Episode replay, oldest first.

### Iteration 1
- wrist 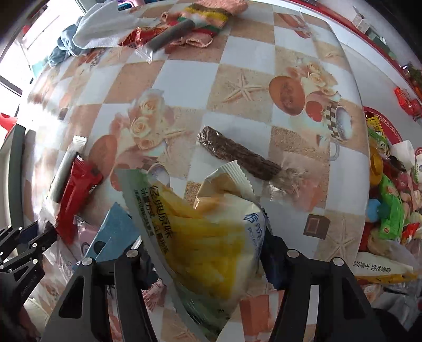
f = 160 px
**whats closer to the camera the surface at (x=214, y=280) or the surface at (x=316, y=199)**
The surface at (x=214, y=280)

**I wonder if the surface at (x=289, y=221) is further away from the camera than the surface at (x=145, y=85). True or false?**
False


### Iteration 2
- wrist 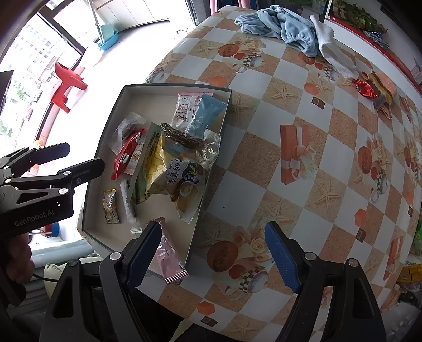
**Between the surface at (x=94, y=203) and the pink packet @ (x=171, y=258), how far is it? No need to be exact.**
19 cm

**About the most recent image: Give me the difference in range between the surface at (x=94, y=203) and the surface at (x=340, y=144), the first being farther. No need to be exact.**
5 cm

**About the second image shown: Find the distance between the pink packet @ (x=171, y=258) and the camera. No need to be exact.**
19 cm

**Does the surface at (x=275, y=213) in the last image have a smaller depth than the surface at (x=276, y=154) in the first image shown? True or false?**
False

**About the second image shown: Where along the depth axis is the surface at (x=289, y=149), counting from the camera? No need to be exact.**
22 cm

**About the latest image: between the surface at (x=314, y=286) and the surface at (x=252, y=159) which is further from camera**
The surface at (x=252, y=159)

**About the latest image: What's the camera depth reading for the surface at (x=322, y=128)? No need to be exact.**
21 cm

